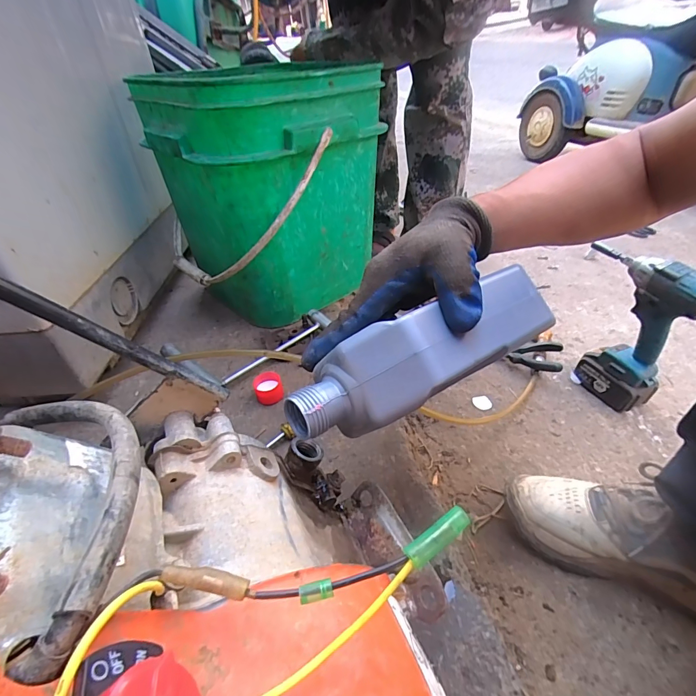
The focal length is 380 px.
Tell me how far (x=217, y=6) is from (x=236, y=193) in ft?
5.470

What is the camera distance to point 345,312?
0.287 metres

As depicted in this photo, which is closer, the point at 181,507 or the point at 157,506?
the point at 157,506

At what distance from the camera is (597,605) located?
42.2 centimetres

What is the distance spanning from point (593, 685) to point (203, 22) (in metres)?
2.136

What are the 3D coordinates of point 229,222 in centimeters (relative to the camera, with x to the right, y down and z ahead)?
(-16.2, -17.2, 52.4)

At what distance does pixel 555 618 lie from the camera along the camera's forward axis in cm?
41.1

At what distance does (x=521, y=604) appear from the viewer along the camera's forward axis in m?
0.421

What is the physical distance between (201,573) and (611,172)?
1.359 feet

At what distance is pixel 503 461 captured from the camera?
568 millimetres

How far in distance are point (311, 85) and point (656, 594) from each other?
71.8cm

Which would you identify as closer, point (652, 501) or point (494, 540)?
point (652, 501)

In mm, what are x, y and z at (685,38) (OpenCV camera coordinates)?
(1327, -1216, 1505)

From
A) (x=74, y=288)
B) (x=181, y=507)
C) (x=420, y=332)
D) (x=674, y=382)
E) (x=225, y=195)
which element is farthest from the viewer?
(x=674, y=382)

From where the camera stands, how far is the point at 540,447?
0.595 m

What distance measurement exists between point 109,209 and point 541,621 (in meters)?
0.782

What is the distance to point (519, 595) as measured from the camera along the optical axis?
1.403 ft

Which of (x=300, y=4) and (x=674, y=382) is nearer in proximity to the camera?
(x=674, y=382)

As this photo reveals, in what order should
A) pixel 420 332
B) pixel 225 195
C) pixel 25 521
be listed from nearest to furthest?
pixel 25 521 → pixel 420 332 → pixel 225 195

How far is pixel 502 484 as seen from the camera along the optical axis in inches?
21.07

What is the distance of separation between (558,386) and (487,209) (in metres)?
0.513

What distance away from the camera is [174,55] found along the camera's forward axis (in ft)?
3.497

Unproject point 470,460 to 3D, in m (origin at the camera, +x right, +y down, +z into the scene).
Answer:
(0.182, 0.167, 0.570)
